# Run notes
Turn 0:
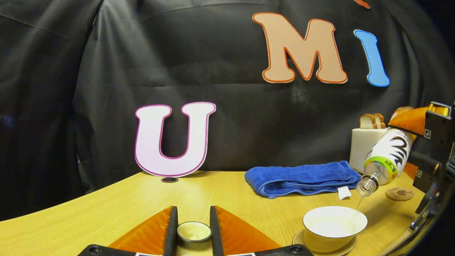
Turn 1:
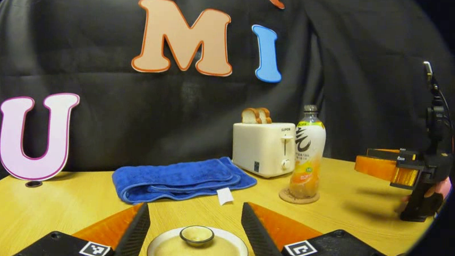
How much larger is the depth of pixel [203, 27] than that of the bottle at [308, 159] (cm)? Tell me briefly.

By about 23.0 cm.

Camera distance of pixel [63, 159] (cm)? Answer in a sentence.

It's roughly 35.5 cm from the lens.

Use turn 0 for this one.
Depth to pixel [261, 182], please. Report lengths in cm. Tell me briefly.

About 42.4 cm.

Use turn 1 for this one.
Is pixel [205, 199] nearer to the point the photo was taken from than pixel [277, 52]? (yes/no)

yes

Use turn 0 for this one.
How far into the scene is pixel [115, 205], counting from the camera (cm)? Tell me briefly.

About 28.3 cm.

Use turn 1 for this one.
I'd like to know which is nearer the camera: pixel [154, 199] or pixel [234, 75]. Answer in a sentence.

It looks like pixel [154, 199] is nearer.

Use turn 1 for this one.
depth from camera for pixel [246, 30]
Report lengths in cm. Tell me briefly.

Roughly 69.1 cm.

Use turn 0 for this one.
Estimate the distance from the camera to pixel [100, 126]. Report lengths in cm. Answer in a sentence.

Pixel [100, 126] sits about 61.7 cm away.

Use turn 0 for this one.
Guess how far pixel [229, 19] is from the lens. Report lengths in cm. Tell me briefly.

About 58.8 cm.

